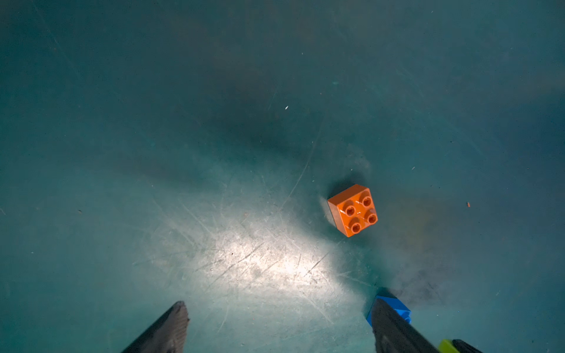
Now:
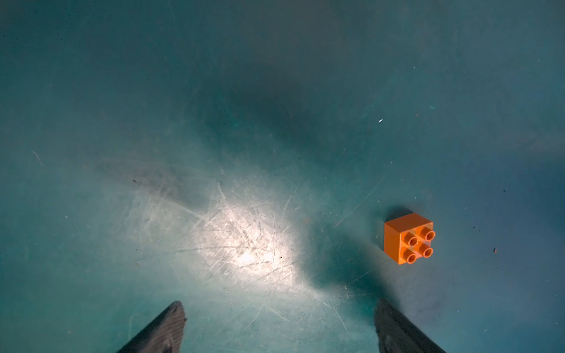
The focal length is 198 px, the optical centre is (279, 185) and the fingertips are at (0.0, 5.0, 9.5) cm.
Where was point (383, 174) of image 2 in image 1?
[308, 155]
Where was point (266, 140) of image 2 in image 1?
[183, 150]
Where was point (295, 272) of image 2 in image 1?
[251, 265]
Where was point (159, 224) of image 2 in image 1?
[110, 243]
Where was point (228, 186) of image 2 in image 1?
[161, 198]
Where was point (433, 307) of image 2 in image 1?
[420, 277]
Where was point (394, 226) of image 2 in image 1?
[334, 200]
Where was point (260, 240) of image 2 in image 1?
[207, 241]
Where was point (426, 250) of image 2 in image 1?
[369, 217]
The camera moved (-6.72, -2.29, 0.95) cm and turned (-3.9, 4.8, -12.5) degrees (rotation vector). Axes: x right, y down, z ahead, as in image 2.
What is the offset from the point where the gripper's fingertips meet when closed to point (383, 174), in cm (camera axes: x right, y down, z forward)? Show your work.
In image 1: (308, 155)
Lens distortion: small
Corrected for the turn = (308, 155) rotated by (3.9, -4.8, 12.5) degrees = (299, 147)
Shift in x = 299 - 383 = -84 px
Pixels from centre = 299 - 279 = 20 px
Depth = (focal length * move right - pixels from centre * move ahead) / shift = (198 * (-6.72) - 20 * 0.95) / (-84) = (-1330.56 - 19) / (-84) = -1349.56 / (-84) = 16.1 cm
Right of the camera = (x - centre x) * depth / focal length = (383 - 279) * 16.1 / 198 = 8.5 cm
Down from the camera = (y - centre y) * depth / focal length = (174 - 185) * 16.1 / 198 = -0.9 cm
Offset = (right, down, depth) - fingertips = (8.5, -0.9, 16.1) - (0.0, 5.0, 9.5) = (8.5, -5.9, 6.6) cm
Is that point where the fingertips would close? no
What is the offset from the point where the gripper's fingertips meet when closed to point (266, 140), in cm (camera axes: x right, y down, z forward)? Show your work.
In image 1: (183, 150)
Lens distortion: small
Corrected for the turn = (183, 150) rotated by (3.9, -4.8, 12.5) degrees = (172, 111)
Shift in x = 172 - 266 = -94 px
Pixels from centre = 172 - 279 = -107 px
Depth = (focal length * move right - pixels from centre * move ahead) / shift = (198 * (-6.72) - (-107) * 0.95) / (-94) = (-1330.56 - (-101.65)) / (-94) = -1228.91 / (-94) = 13.1 cm
Right of the camera: about -0.8 cm
Down from the camera: about -2.8 cm
Offset = (right, down, depth) - fingertips = (-0.8, -2.8, 13.1) - (0.0, 5.0, 9.5) = (-0.8, -7.8, 3.6) cm
Is that point where the fingertips would close? no
